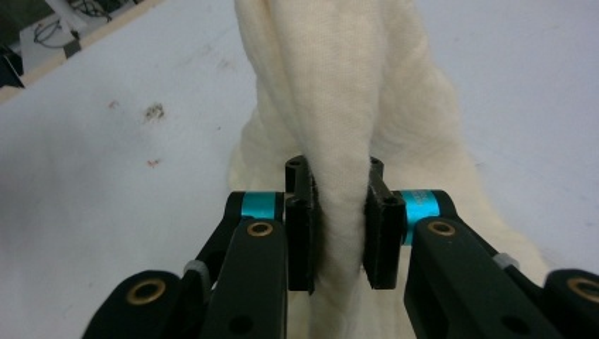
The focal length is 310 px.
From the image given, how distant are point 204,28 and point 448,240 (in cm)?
32.6

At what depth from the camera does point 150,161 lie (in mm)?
227

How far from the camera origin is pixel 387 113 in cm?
12.8

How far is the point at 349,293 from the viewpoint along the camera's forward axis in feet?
0.285

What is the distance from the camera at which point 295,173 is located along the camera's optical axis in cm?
9.4

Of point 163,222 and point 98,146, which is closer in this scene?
point 163,222

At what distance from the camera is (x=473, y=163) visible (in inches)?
6.68

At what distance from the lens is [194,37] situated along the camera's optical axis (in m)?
0.311

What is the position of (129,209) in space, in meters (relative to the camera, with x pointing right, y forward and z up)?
(-0.115, 0.207, -0.028)

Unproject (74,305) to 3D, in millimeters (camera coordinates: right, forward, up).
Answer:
(-131, 178, -80)

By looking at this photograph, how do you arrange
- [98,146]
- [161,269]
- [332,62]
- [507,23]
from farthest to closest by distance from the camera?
[98,146] → [507,23] → [161,269] → [332,62]

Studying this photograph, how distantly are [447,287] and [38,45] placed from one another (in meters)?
2.280

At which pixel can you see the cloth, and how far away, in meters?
(339, 106), 0.079 meters

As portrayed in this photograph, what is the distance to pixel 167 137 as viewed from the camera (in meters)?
0.238

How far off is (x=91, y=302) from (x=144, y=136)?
0.408 ft

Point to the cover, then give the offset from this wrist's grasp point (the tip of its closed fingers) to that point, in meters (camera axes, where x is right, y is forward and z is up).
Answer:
(151,110), offset (-0.134, 0.148, 0.056)

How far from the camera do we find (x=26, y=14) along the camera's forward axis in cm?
187.3

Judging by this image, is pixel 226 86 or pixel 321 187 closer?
pixel 321 187

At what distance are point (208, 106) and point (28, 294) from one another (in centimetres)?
16.9
